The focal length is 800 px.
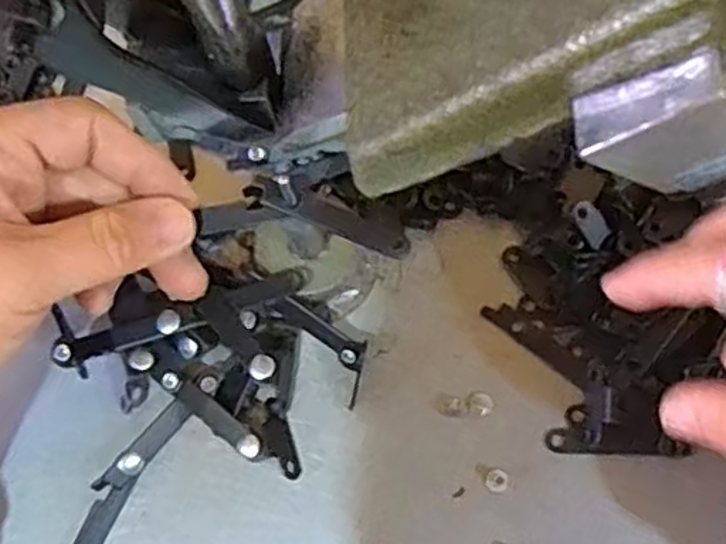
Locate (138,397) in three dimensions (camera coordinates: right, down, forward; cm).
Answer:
(-8.1, 4.5, 29.2)

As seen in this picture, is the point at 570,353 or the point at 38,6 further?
the point at 570,353

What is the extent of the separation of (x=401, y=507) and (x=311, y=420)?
0.04 metres

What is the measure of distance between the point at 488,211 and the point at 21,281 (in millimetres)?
162

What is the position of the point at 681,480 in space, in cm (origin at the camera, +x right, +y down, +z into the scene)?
(11.1, 7.3, 27.3)

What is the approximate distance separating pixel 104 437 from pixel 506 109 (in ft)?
0.74

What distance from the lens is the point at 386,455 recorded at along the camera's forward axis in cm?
28.2

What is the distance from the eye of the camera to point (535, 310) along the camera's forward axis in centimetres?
29.2

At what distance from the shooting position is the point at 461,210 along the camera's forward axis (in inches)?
12.10

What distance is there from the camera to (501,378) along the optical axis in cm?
28.7

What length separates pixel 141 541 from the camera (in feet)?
0.92

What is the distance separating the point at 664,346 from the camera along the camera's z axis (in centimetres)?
27.2

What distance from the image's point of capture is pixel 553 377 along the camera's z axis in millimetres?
287

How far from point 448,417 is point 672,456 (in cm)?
7.9

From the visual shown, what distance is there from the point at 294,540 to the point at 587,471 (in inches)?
4.13

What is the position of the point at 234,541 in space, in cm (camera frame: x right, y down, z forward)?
(-4.4, 9.4, 27.9)

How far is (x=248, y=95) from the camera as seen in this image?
17.5 cm

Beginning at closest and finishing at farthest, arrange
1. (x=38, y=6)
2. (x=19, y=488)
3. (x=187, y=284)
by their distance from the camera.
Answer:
(x=38, y=6) → (x=187, y=284) → (x=19, y=488)

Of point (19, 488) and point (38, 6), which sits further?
point (19, 488)

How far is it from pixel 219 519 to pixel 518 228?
152mm

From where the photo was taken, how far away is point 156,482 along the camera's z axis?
0.28m

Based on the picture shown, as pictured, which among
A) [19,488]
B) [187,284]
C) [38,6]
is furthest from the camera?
[19,488]
